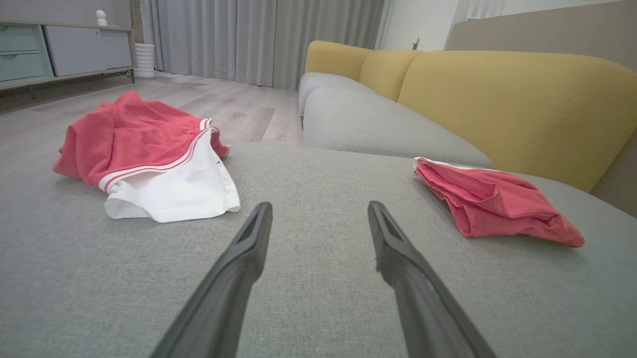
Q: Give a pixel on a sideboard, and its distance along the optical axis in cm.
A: (59, 49), 156.1 cm
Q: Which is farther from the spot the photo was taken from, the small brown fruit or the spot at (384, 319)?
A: not visible
